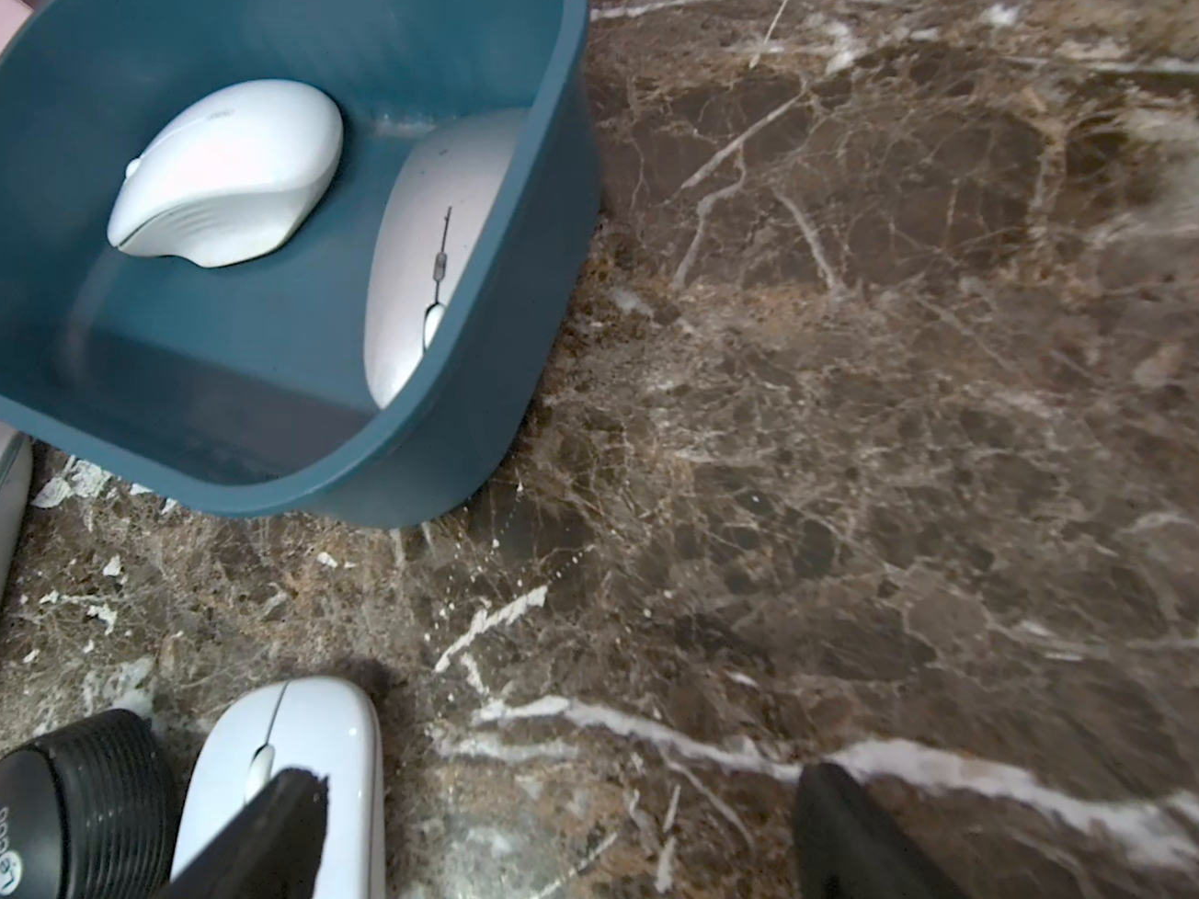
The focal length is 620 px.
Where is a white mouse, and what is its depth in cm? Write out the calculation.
Location: (455, 168)
Edge pixels: (366, 378), (476, 116)
Apparent size = sqrt((476 - 366)**2 + (378 - 116)**2) = 284 px
True size ~ 9.1 cm
Distance from the camera = focal length * true size / apparent size = 620 * 9.1 / 284 = 19.9 cm
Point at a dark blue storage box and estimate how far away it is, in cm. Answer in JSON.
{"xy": [191, 375], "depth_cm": 24.2}
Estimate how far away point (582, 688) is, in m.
0.16
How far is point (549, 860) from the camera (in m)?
0.15
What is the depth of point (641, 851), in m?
0.14
